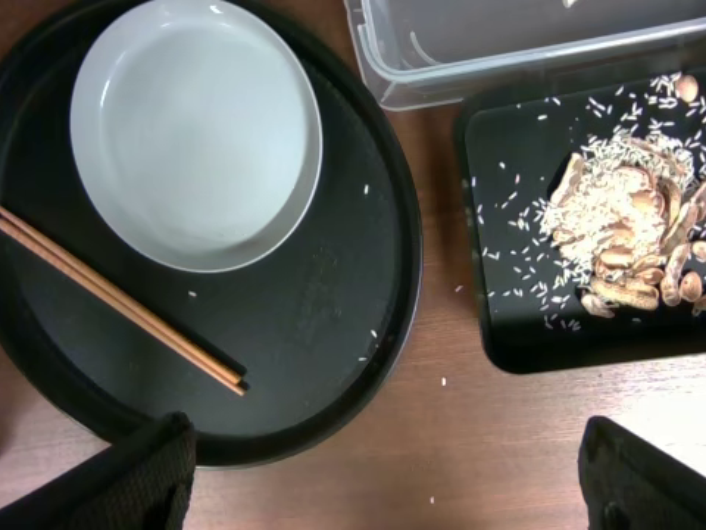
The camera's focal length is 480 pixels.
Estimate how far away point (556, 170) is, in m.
0.328
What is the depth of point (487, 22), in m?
0.313
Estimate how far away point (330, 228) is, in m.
0.355
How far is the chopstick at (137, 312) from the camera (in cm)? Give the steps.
Physical span ≈ 23.3 cm
Edges: (1, 218), (237, 382)
Apparent span = sqrt((237 - 1)^2 + (382 - 218)^2) = 287 px
Depth = focal length * physical span / apparent span = 480 * 23.3 / 287 = 39.0 cm
